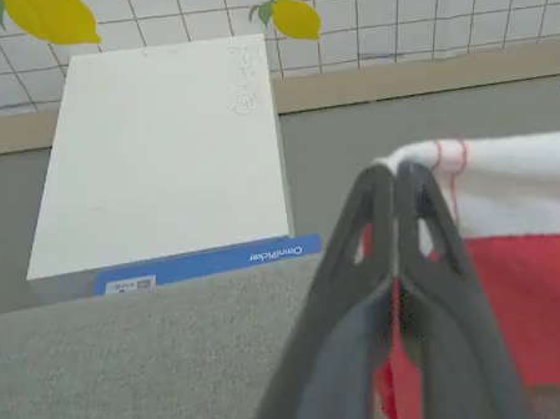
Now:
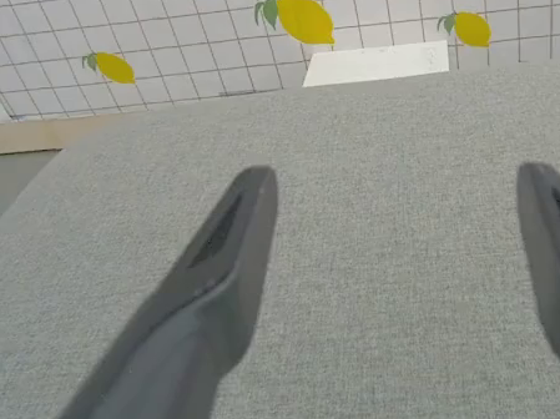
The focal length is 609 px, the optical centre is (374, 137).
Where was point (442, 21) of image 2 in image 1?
[255, 11]
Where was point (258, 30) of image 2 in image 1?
out of view
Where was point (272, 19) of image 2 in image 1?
out of view
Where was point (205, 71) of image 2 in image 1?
out of view
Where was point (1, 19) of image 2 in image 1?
out of view
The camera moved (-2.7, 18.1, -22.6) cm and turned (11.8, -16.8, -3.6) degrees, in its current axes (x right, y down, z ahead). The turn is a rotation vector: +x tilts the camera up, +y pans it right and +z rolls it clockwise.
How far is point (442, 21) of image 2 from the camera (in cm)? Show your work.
Match in image 1: (255, 11)
Lens distortion: small
With the camera's turn undone = (255, 11) rotated by (-11.8, 16.8, 3.6) degrees = (440, 138)
Shift in y = 138 - 21 = 117 px
Pixels from centre = 138 - 137 = 1 px
Depth = (focal length × move down - pixels from centre × move ahead) / shift = (609 × 18.1 - 1 × (-22.6)) / 117 = (11022.9 - (-22.6)) / 117 = 11045.5 / 117 = 94.4 cm
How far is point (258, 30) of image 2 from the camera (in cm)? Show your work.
Match in image 1: out of view, so can't triangulate
Depth by eye ≈ 96.7 cm
